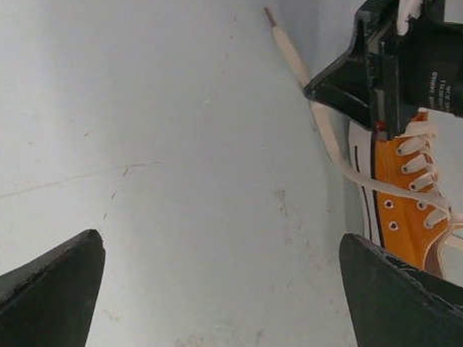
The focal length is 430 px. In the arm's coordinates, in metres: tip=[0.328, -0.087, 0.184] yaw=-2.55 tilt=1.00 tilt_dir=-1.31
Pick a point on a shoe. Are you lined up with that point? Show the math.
Shoe: pixel (411, 221)
Where the gripper would land if lowered straight down: (107, 223)
Offset right in the image ~ 0.254 m
Offset up in the image ~ -0.003 m
Image right, in the arm's axes = (cos(yaw), sin(yaw)) = (cos(-2.55), sin(-2.55)) = (-0.830, -0.558)
Image up, in the arm's axes = (-sin(yaw), cos(yaw)) = (0.558, -0.830)
Move = offset right * image right + offset up * image up = 0.254 * (-0.830, -0.558) + (-0.003) * (0.558, -0.830) = (-0.212, -0.139) m
Goal = tip + move = (0.328, -0.087) + (-0.212, -0.139) = (0.116, -0.226) m
Distance to move = sqrt((-0.212)**2 + (-0.139)**2) = 0.254 m
Lined up (within 0.02 m)? 0.254 >= 0.02, so no
